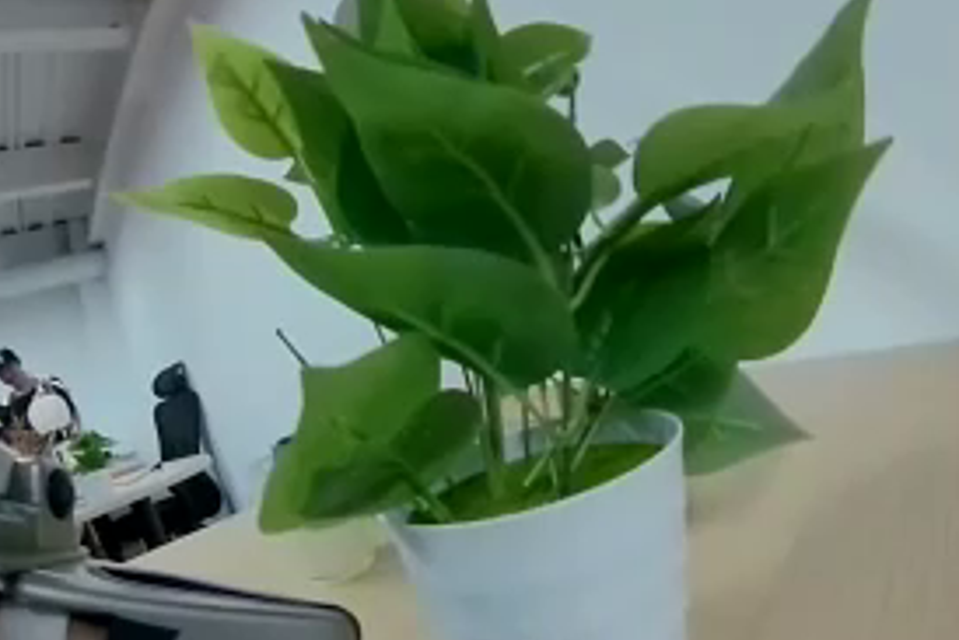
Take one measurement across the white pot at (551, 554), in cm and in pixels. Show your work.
Real size ≈ 8.9 cm
Edges: (397, 542), (684, 542)
Size in pixels = 684 − 397 = 287 px
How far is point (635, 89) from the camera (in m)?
0.73
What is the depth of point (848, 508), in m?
0.27
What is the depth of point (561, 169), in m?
0.14
